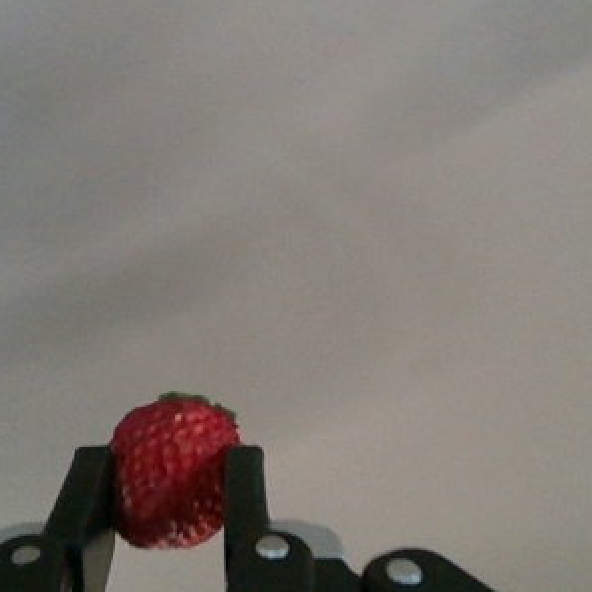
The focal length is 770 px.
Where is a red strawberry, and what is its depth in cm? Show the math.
Position in the image: (171, 440)
Edge pixels: (174, 394), (174, 547)
Apparent size = 547 - 394 = 153 px
Real size ~ 3.0 cm
Distance from the camera = focal length * real size / apparent size = 770 * 3.0 / 153 = 15.1 cm
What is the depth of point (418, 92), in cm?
26.4
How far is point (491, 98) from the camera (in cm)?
26.5
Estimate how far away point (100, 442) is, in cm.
34.8
